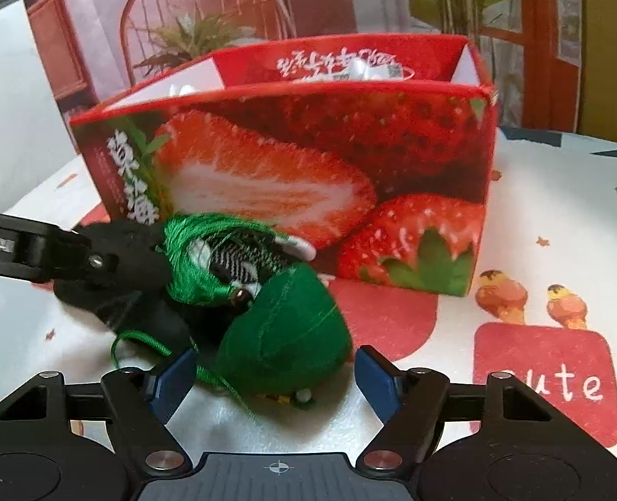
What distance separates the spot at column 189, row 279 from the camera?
19.3 cm
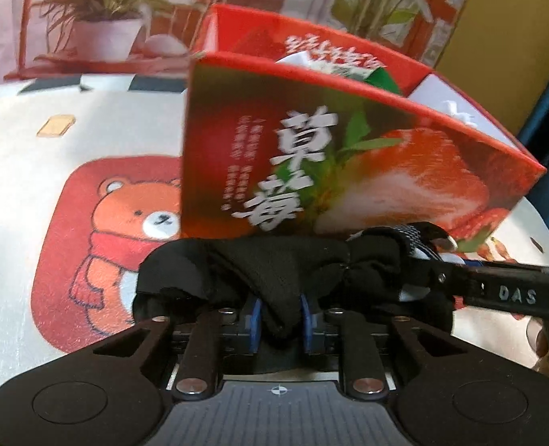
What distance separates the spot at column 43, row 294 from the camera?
14.2 cm
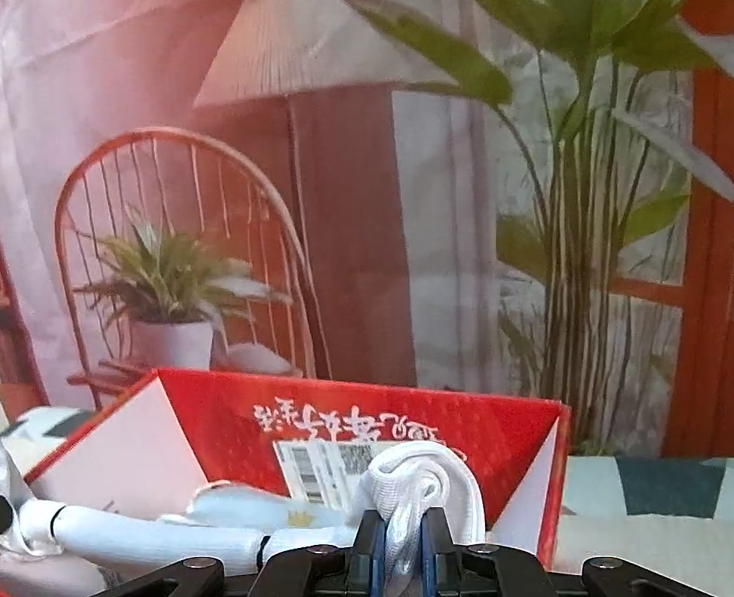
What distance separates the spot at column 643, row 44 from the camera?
42.3 cm
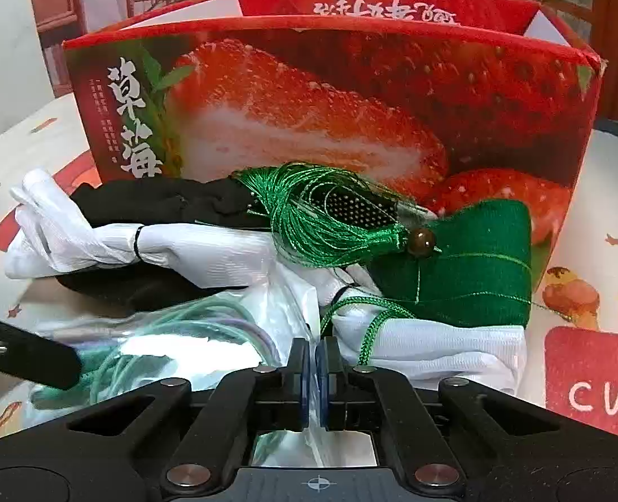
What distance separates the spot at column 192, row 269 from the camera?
19.3 cm
